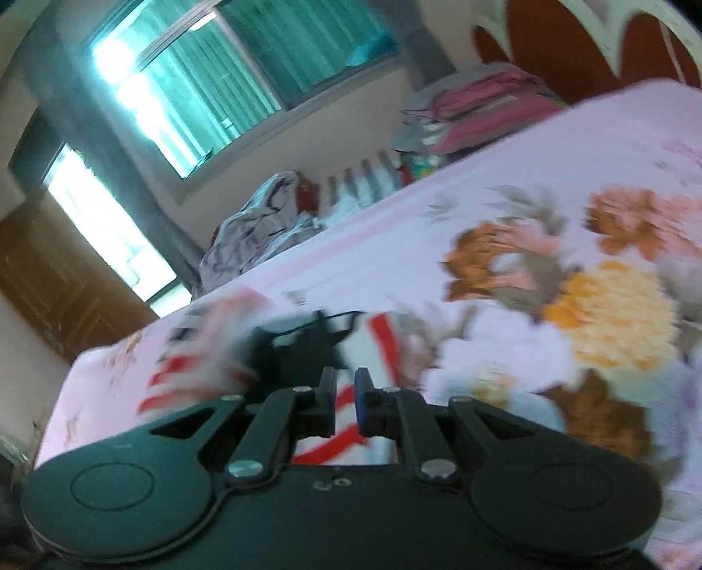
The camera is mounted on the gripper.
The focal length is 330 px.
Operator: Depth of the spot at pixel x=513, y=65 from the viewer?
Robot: Depth: 79.4cm.
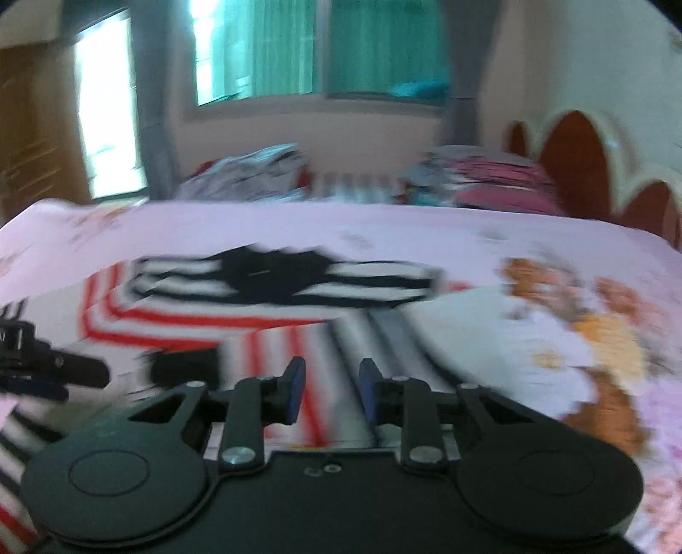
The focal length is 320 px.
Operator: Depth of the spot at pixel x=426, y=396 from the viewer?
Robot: Depth: 8.4cm.
